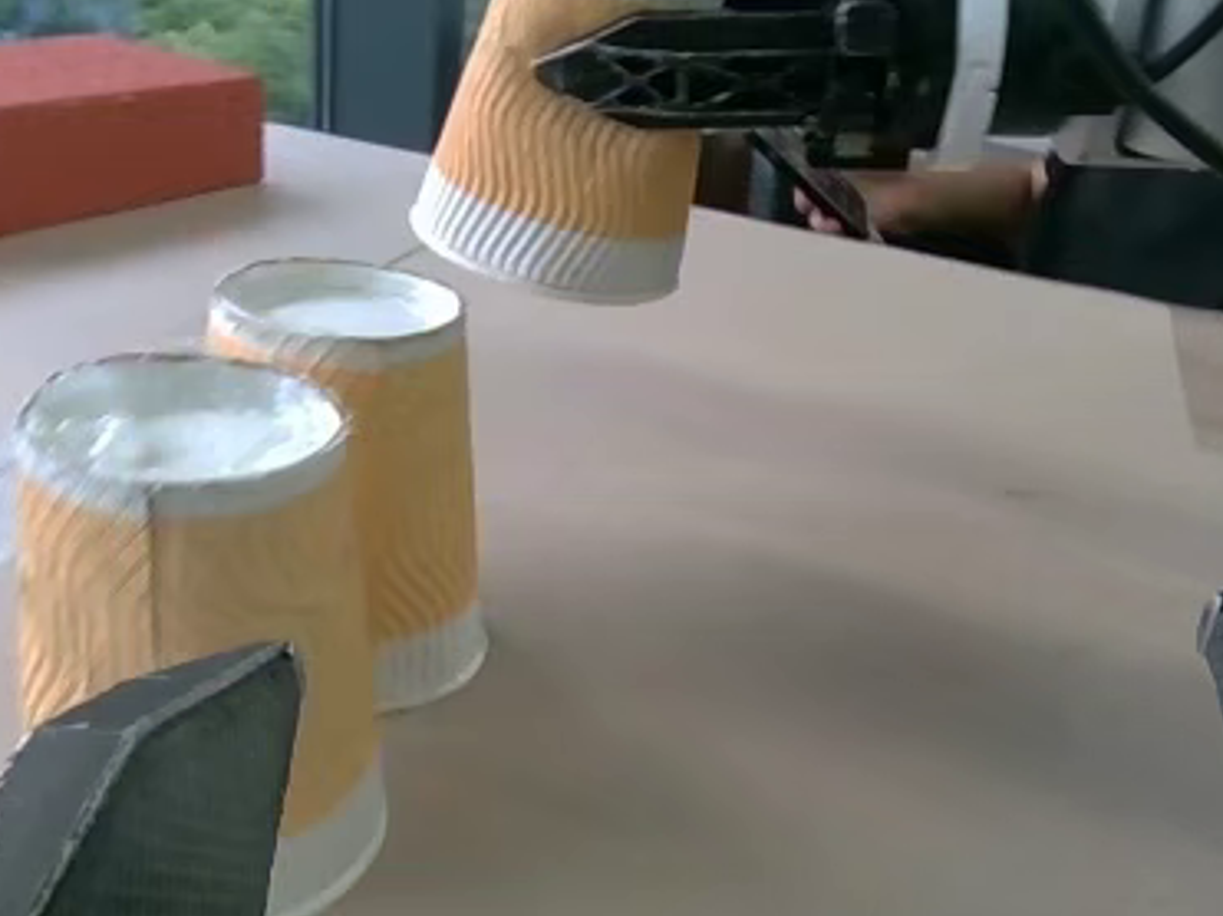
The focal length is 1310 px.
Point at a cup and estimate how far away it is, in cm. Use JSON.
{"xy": [186, 486], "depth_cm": 19.4}
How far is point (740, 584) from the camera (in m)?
0.357
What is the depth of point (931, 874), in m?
0.264
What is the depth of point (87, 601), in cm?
20.2
